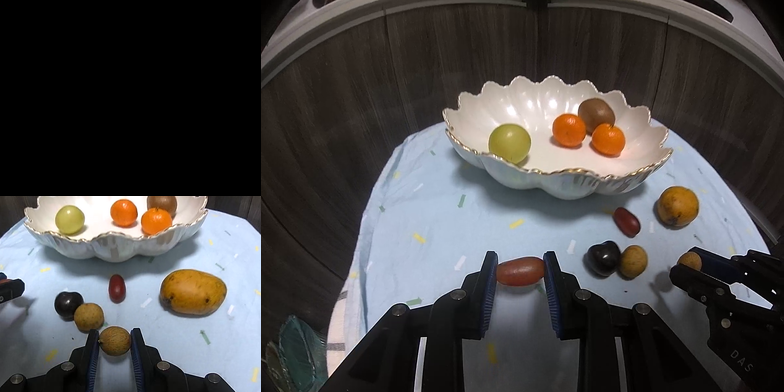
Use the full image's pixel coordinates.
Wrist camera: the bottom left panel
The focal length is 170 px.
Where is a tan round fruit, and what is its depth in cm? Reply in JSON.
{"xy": [114, 341], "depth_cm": 11.1}
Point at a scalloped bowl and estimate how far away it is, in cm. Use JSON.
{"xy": [112, 248], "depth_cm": 15.8}
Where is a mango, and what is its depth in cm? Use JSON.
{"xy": [193, 291], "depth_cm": 14.0}
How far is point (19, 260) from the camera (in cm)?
24.3
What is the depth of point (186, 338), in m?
0.142
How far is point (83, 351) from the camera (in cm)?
9.1
